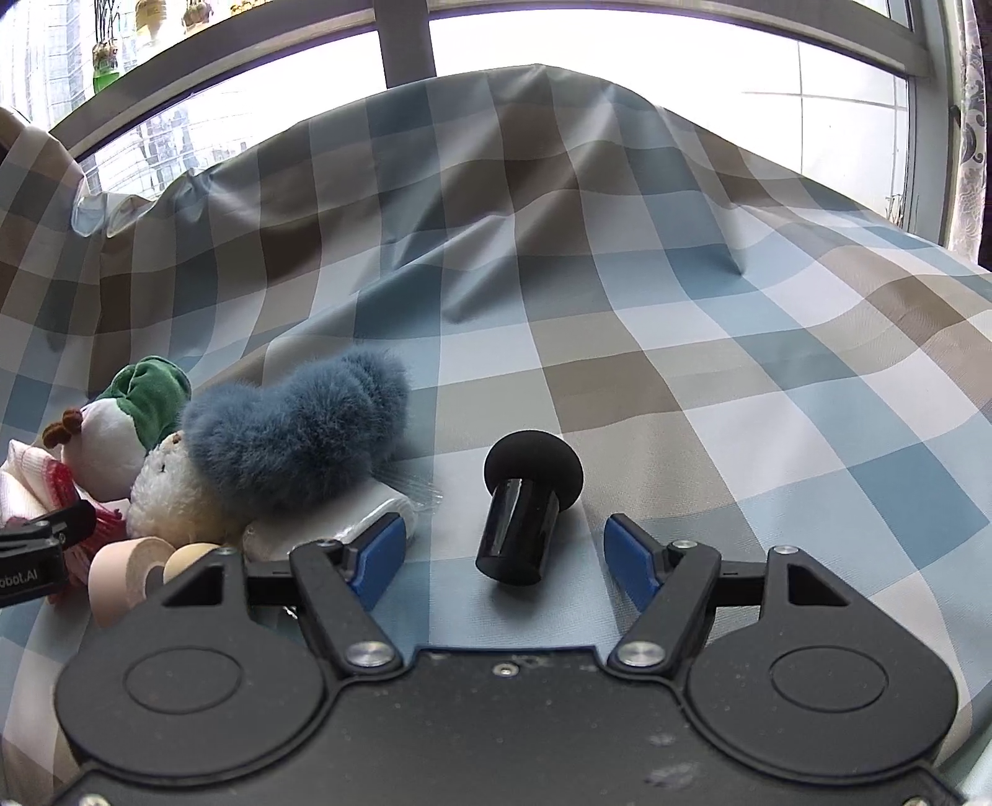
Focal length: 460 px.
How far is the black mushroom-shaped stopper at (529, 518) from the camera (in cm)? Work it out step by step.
Actual size: about 5.6 cm
Endpoints: (523, 586), (537, 430)
Size in the image = sqrt((537 - 523)^2 + (586 - 430)^2) = 157 px
Depth = focal length * actual size / size in the image = 460 * 5.6 / 157 = 16.4 cm
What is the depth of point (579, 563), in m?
0.158
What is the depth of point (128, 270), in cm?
35.7
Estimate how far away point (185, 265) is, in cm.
38.8
